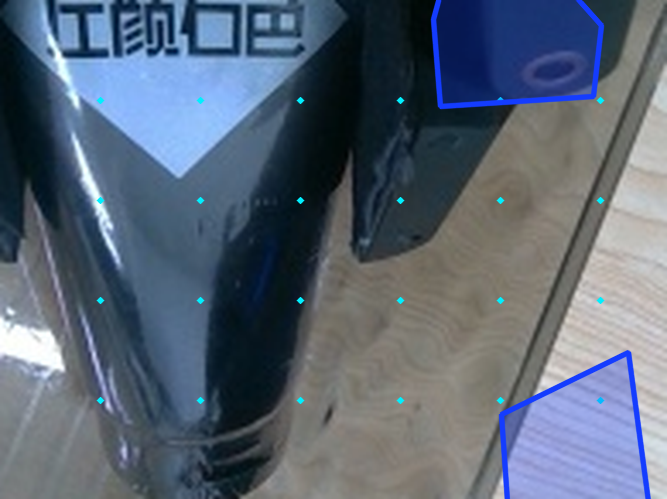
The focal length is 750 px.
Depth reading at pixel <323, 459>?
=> 14.9 cm
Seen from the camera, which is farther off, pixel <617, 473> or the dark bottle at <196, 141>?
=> Pixel <617, 473>
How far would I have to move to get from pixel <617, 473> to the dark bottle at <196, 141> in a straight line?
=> 20.0 cm
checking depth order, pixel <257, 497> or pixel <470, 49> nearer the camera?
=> Pixel <470, 49>
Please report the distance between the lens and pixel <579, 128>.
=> 13.0 cm
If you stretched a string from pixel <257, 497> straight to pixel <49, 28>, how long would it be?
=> 11.5 cm
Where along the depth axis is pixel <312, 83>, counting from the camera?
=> 8.5 cm
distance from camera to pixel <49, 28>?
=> 7.7 cm
